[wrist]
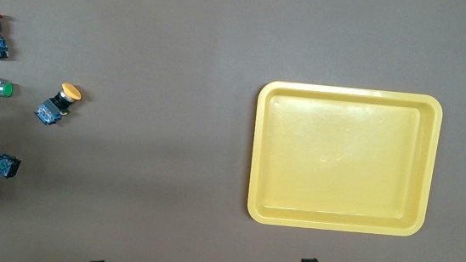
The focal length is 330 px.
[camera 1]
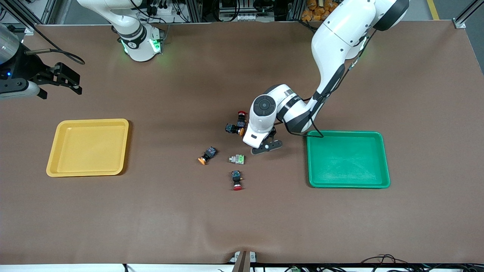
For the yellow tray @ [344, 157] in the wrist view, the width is 33.5 cm.
